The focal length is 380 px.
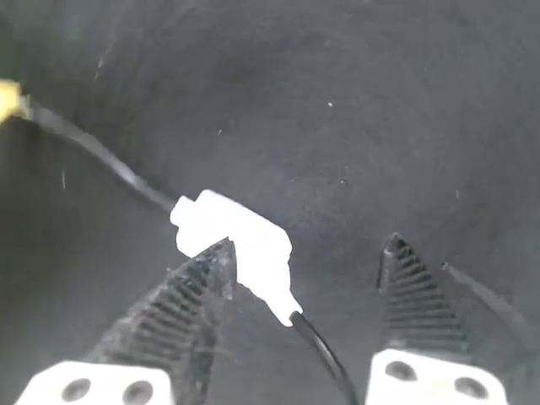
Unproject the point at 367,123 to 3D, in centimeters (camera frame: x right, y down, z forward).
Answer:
(4.9, -3.5, 18.4)

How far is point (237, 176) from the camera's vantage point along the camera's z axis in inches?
7.37

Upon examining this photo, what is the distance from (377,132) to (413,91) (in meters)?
0.024

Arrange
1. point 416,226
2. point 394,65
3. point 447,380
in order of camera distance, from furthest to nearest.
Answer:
point 416,226 → point 394,65 → point 447,380

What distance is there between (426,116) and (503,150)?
4.4 centimetres

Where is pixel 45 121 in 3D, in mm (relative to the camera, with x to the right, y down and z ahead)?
(-100, -34, 176)

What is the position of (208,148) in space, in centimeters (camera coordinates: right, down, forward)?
(-2.7, -2.3, 18.3)

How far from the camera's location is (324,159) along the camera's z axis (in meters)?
0.188

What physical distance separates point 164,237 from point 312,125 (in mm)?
92

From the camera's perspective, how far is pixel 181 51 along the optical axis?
0.559 feet

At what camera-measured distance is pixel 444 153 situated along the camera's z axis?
190mm

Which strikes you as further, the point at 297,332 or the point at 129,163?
the point at 297,332

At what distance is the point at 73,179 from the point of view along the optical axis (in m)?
0.183

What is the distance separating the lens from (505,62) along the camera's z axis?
0.180m

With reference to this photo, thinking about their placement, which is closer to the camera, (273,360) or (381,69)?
(381,69)

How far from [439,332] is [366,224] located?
112 millimetres

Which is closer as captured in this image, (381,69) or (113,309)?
(381,69)

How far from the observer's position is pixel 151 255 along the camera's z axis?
0.195 metres

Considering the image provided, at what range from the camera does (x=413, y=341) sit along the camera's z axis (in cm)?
8.6

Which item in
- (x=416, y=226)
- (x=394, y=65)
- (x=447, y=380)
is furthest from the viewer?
(x=416, y=226)

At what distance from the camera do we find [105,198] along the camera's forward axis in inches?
7.34

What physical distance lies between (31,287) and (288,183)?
0.462 feet

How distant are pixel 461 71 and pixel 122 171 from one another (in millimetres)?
166
